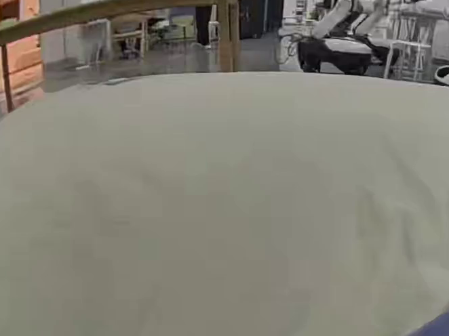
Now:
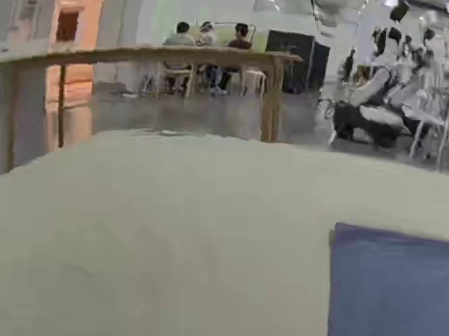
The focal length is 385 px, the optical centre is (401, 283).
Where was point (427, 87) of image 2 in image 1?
[393, 13]
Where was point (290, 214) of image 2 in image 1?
[266, 132]
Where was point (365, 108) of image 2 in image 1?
[329, 40]
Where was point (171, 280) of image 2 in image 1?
[111, 232]
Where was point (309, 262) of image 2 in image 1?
[301, 180]
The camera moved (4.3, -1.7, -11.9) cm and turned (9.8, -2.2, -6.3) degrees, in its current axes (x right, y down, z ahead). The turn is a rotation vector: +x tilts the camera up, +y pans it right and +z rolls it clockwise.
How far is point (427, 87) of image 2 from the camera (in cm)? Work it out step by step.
Same point in image 1: (393, 13)
Lens distortion: too large to triangulate
Estimated depth ≈ 456.8 cm
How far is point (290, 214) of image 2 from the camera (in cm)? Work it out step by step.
Same point in image 1: (266, 132)
Lens distortion: too large to triangulate
Estimated depth ≈ 58.1 cm
